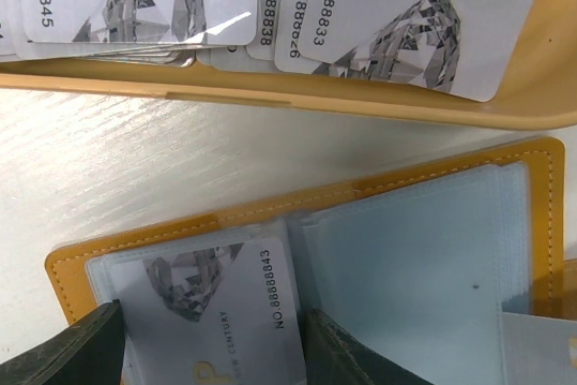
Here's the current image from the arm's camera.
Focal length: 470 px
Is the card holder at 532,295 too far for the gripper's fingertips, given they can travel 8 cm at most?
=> Yes
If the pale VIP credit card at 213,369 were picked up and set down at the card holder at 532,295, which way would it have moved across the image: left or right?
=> Right
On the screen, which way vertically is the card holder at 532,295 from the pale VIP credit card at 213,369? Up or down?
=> Up
